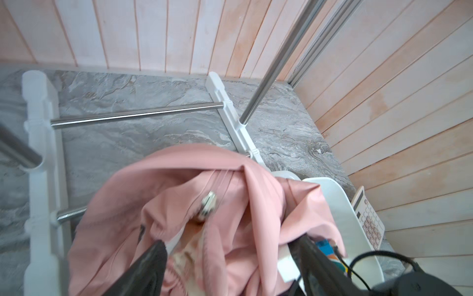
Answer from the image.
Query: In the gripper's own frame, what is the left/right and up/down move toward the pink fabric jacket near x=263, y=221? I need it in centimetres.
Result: 3 centimeters to the right, 3 centimeters down
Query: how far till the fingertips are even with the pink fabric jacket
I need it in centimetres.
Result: 4 centimeters
